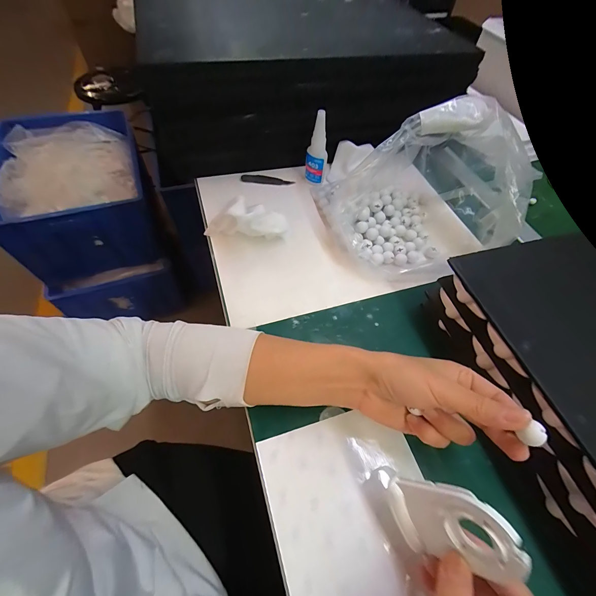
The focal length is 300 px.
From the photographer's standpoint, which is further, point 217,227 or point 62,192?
point 62,192

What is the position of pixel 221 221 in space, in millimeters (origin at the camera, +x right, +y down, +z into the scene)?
(-100, -99, 387)

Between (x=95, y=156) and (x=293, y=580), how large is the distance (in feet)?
4.08

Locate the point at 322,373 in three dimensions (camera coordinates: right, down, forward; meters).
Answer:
(0.021, 0.065, 0.256)

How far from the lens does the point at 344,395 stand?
0.840 feet

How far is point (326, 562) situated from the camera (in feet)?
0.76

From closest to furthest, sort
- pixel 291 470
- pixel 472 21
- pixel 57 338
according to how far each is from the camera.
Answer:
pixel 57 338, pixel 291 470, pixel 472 21

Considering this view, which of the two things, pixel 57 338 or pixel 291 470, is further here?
pixel 291 470

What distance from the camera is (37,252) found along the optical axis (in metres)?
0.85

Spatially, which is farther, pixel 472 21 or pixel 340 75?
pixel 472 21

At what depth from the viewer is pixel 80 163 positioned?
942 millimetres

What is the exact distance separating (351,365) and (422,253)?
0.26 m

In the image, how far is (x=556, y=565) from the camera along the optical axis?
0.24 metres

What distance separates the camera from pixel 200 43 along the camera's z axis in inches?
17.49

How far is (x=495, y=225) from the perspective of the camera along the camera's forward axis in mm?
391

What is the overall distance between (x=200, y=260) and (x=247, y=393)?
2.985 feet

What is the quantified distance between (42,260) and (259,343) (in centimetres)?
93.7

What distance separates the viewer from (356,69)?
41.6cm

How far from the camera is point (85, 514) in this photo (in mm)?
297

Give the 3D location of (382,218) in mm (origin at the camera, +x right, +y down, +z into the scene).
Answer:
(123, -117, 436)

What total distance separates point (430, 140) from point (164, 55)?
360mm

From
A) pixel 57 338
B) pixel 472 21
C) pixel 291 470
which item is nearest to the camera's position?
pixel 57 338

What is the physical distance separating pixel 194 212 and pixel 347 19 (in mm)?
625
